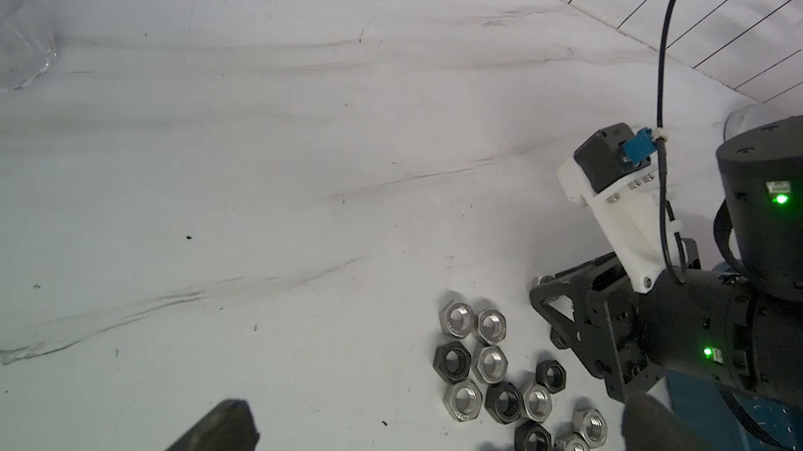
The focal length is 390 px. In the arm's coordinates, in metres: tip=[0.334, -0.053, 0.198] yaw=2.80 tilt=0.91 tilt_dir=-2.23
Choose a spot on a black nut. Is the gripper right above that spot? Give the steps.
Black nut: pixel (451, 357)
Going straight down, the gripper lands at: (317, 377)
Offset right in the picture ≈ 0.095 m
Offset up in the picture ≈ 0.011 m
Picture right, in the arm's axes = (cos(yaw), sin(yaw)) = (cos(2.80), sin(2.80)) = (-0.942, 0.335)
Picture up, in the arm's axes = (-sin(yaw), cos(yaw)) = (-0.335, -0.942)
Move = offset right * picture right + offset up * picture up = 0.095 * (-0.942, 0.335) + 0.011 * (-0.335, -0.942) = (-0.093, 0.021) m
New position = tip + move = (0.334, -0.053) + (-0.093, 0.021) = (0.241, -0.032) m
Length of the move = sqrt((-0.093)^2 + 0.021^2) = 0.095 m
Lined up (within 0.02 m)? 0.095 >= 0.02, so no
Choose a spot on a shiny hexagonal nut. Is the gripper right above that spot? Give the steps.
Shiny hexagonal nut: pixel (462, 400)
Going straight down, the gripper lands at: (317, 377)
Offset right in the picture ≈ 0.102 m
Offset up in the picture ≈ -0.016 m
Picture right, in the arm's axes = (cos(yaw), sin(yaw)) = (cos(2.80), sin(2.80)) = (-0.942, 0.335)
Picture up, in the arm's axes = (-sin(yaw), cos(yaw)) = (-0.335, -0.942)
Move = offset right * picture right + offset up * picture up = 0.102 * (-0.942, 0.335) + (-0.016) * (-0.335, -0.942) = (-0.091, 0.049) m
New position = tip + move = (0.334, -0.053) + (-0.091, 0.049) = (0.243, -0.004) m
Length of the move = sqrt((-0.091)^2 + 0.049^2) = 0.103 m
Lined up (within 0.02 m)? 0.103 >= 0.02, so no
